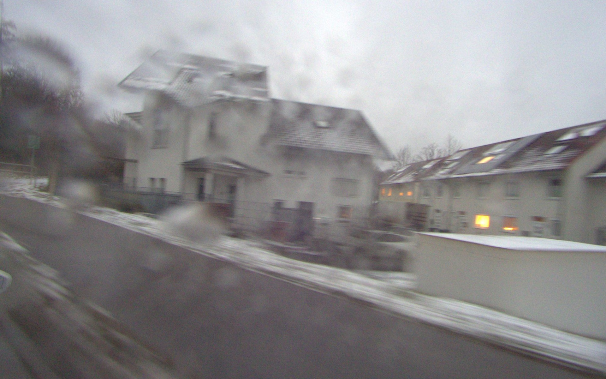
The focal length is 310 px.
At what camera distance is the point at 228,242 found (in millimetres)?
7926

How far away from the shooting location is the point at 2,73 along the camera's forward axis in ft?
88.8

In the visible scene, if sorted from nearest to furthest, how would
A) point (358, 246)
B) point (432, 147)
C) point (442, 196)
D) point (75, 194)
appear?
point (358, 246) < point (75, 194) < point (442, 196) < point (432, 147)

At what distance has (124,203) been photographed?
1205cm

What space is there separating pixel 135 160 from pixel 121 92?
534cm

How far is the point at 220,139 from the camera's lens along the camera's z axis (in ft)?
59.6

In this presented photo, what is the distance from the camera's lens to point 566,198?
20948mm

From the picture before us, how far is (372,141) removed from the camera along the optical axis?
20733 millimetres

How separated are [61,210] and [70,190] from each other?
213 inches

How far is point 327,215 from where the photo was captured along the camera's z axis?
767 inches

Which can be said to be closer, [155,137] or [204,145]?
[204,145]

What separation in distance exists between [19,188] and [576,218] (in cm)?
3322

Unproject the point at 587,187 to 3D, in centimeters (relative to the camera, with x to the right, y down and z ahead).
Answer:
(1914, -66, 2103)

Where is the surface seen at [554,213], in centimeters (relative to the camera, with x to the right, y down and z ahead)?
(1739, 105, 2168)

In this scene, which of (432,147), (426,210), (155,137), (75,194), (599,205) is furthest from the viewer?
(432,147)

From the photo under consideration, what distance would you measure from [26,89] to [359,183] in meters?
27.4

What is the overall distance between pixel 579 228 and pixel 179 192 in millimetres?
25638

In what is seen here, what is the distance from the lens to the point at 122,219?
9.78m

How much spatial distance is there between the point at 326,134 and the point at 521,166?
1626 centimetres

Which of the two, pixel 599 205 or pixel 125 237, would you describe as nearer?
pixel 125 237

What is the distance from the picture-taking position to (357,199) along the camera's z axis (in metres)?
19.8

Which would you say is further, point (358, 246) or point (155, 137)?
point (155, 137)

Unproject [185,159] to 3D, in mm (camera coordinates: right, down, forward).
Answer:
(-6293, -1945, 16419)
